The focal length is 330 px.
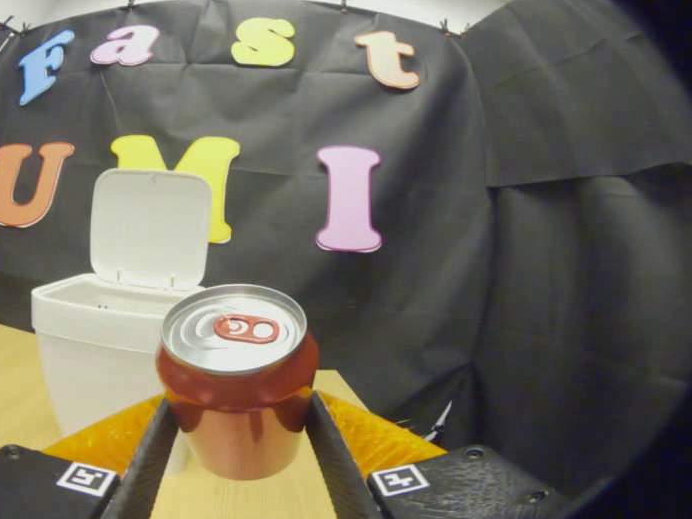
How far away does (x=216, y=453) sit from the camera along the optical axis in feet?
0.334

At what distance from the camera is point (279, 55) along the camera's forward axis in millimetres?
759

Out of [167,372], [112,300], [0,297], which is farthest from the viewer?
[0,297]

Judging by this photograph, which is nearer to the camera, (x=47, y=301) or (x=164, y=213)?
(x=47, y=301)

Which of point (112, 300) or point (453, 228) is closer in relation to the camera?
point (112, 300)

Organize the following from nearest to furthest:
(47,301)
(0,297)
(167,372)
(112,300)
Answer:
(167,372), (47,301), (112,300), (0,297)

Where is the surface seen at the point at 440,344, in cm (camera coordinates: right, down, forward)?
(29.2, 27.4, 88.6)

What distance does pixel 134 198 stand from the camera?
393 mm

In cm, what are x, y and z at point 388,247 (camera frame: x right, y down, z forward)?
(11.3, -3.5, 83.2)

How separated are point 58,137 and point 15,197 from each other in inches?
9.68

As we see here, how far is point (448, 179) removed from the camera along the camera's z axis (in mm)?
860

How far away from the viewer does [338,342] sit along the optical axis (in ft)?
2.697

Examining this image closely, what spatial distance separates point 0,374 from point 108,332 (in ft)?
1.672

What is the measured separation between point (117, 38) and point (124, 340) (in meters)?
1.107

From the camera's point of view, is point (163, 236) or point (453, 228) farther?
point (453, 228)

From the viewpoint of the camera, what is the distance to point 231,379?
86mm

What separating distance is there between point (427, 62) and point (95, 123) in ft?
3.432

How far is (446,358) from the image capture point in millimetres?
894

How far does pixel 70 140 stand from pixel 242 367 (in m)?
0.966

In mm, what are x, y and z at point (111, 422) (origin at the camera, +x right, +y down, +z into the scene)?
(-81, 73, 80)

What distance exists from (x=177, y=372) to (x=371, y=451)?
72mm

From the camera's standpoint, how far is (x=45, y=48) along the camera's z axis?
0.484 metres

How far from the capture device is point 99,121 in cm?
61.2
